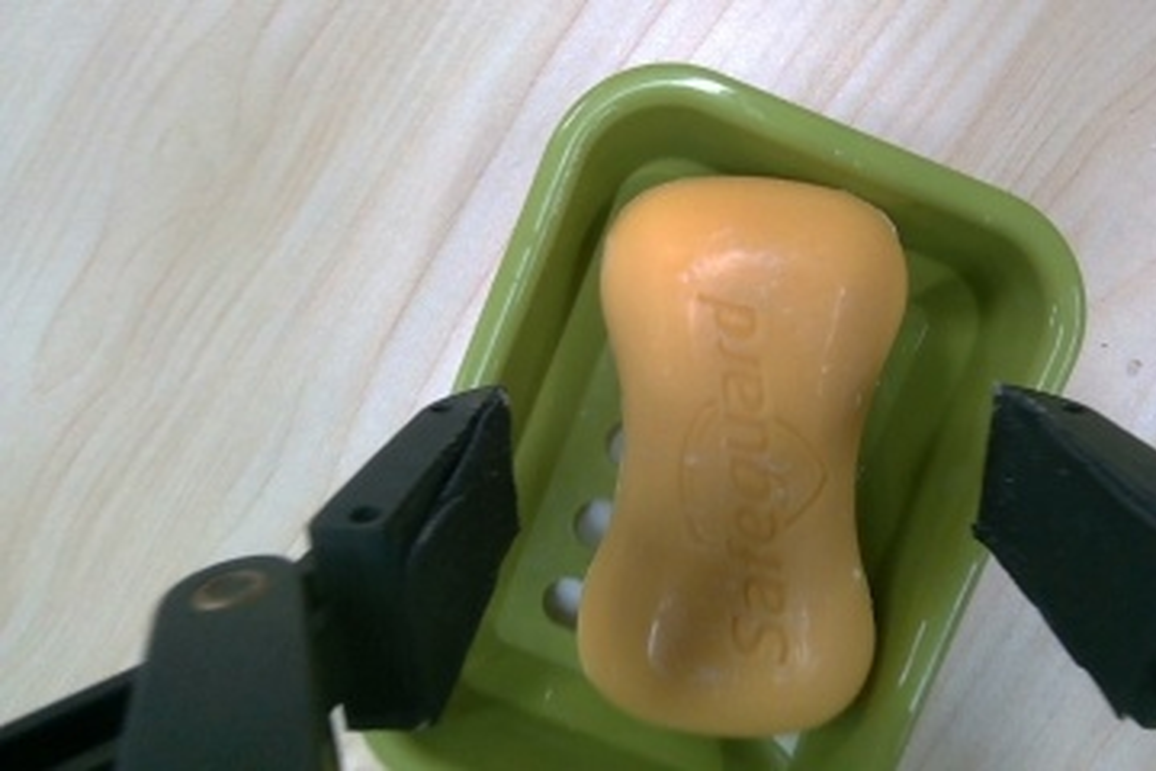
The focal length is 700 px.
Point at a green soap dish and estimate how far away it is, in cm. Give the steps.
Location: (669, 120)
Endpoints: (456, 381), (972, 584)
Span in the image = sqrt((972 - 456)^2 + (584 - 381)^2) = 554 px
Physical span ≈ 9.0 cm
Distance = focal length * physical span / span in the image = 700 * 9.0 / 554 = 11.4 cm
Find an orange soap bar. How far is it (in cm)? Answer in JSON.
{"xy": [753, 281], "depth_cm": 10.3}
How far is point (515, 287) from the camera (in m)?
0.112
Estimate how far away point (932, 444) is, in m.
0.129
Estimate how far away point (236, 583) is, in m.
0.064
